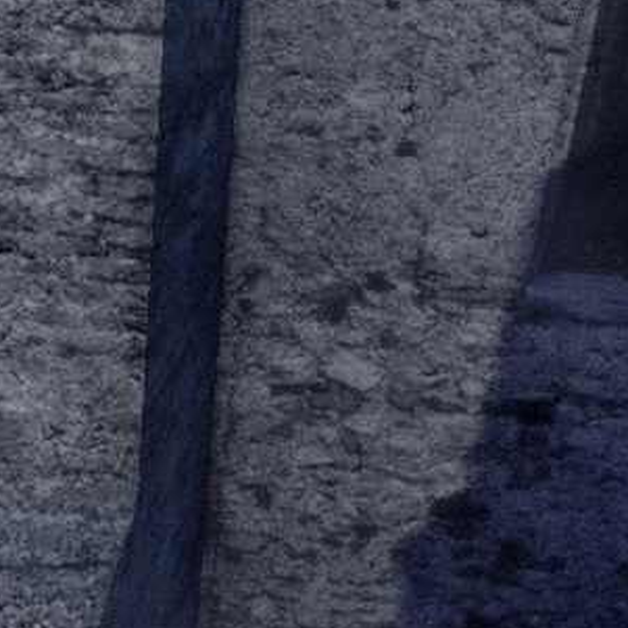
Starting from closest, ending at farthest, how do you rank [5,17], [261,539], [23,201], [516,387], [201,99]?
[5,17] → [23,201] → [201,99] → [516,387] → [261,539]

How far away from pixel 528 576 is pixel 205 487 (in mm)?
1736

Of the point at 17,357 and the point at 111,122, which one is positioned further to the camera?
the point at 17,357

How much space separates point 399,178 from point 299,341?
91 cm

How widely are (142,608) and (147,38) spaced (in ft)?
6.20

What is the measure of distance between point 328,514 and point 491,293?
1.41 meters

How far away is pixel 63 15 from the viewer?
1.75 m

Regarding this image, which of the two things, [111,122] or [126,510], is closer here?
[111,122]

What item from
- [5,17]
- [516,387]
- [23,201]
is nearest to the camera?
[5,17]

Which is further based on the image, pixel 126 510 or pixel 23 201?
pixel 126 510

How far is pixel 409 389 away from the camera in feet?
10.8

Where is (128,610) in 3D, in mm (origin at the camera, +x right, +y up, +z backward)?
(-560, -894, -2338)

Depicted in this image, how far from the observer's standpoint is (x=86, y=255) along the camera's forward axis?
6.47ft

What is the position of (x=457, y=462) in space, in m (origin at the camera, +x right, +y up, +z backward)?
(0.73, -0.71, -3.43)

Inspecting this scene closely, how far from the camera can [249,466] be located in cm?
352

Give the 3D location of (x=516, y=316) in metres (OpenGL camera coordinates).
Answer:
(0.96, 0.00, -3.11)

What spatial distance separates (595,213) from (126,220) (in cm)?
237

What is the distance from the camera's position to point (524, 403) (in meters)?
3.28

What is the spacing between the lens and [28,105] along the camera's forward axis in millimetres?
1837

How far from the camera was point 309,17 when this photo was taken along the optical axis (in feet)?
8.78

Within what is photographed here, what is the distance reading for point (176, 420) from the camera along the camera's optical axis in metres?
2.60

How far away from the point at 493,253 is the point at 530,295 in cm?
44

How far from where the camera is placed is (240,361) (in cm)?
331
